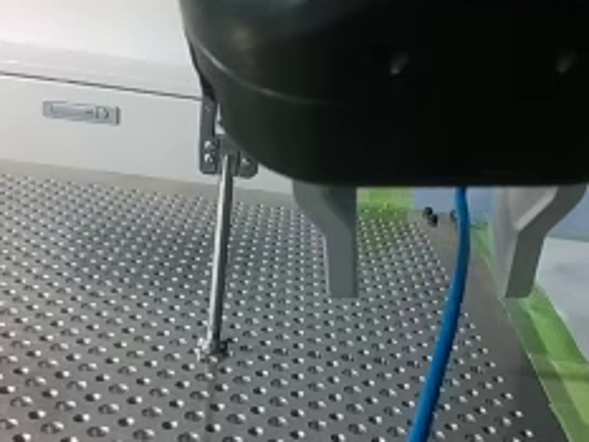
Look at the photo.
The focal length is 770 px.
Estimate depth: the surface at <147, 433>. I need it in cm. ~36.0cm
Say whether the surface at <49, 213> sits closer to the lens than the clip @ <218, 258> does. no
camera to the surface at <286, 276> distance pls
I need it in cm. ~58.3cm
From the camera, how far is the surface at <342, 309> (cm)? ~53.2cm
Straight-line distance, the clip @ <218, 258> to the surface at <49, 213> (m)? ~0.282m
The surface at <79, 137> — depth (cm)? ~127.9cm
